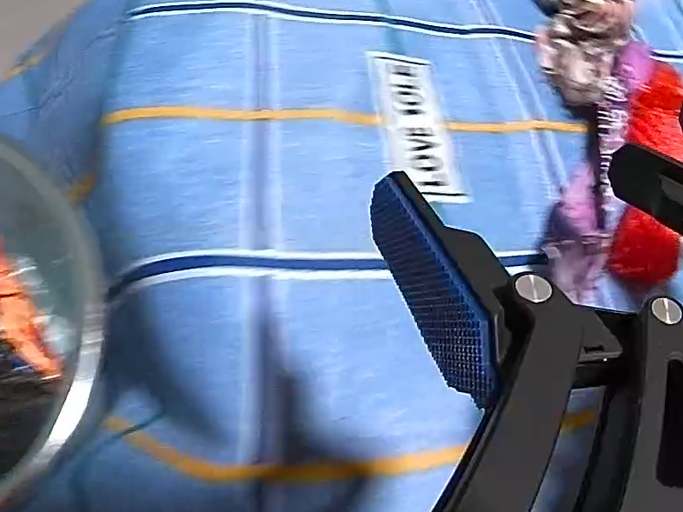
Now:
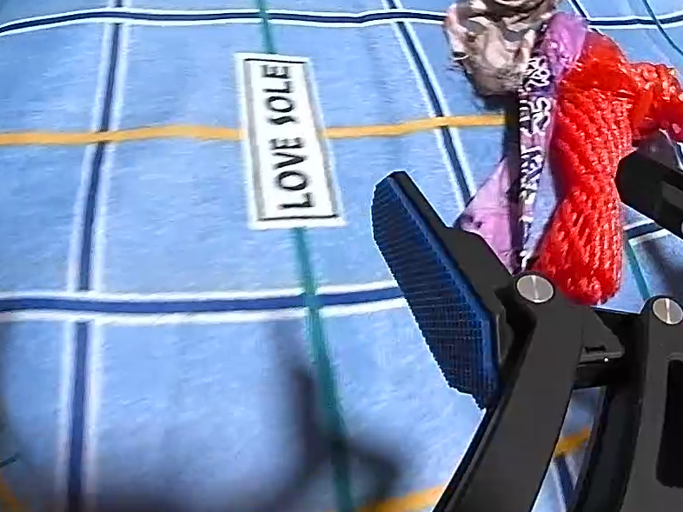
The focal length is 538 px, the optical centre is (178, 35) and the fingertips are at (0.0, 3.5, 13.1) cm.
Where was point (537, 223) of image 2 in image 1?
[615, 213]
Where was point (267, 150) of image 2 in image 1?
[402, 136]
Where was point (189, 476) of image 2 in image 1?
[364, 412]
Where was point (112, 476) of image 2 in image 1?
[298, 415]
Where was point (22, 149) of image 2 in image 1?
[183, 121]
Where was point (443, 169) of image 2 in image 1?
[538, 164]
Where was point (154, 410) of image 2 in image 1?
[331, 354]
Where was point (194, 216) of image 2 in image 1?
[346, 188]
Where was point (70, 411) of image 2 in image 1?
[253, 357]
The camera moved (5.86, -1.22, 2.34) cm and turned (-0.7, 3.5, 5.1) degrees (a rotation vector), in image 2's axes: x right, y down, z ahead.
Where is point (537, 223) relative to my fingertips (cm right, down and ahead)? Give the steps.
In image 1: (615, 213)
Lens distortion: too large to triangulate
Depth by eye ≈ 18.0 cm
Right of the camera ≈ 15.2 cm
Down from the camera ≈ 8.0 cm
Offset = (right, down, depth) − fingertips = (15.2, 8.0, 18.0) − (0.0, 3.5, 13.1) = (15.2, 4.5, 4.9) cm
Would closing now pinch that exact spot? no
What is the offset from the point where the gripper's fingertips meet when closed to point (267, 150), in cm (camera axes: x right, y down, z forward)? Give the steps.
In image 1: (402, 136)
Lens distortion: too large to triangulate
Depth by eye ≈ 22.1 cm
Right of the camera ≈ 3.7 cm
Down from the camera ≈ 4.9 cm
Offset = (right, down, depth) − fingertips = (3.7, 4.9, 22.1) − (0.0, 3.5, 13.1) = (3.7, 1.4, 9.0) cm
Would closing now pinch that exact spot? no
